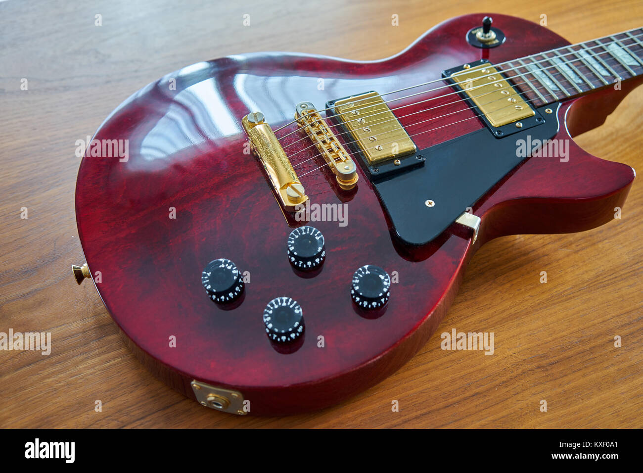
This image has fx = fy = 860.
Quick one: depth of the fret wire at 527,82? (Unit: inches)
About 30.0 inches.
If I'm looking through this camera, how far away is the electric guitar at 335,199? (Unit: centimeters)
The depth is 68.3 centimeters.
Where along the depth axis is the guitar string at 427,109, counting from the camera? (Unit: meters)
About 0.744 meters from the camera.
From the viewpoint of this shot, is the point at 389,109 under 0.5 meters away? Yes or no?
No
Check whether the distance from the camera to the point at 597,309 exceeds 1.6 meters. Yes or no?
No
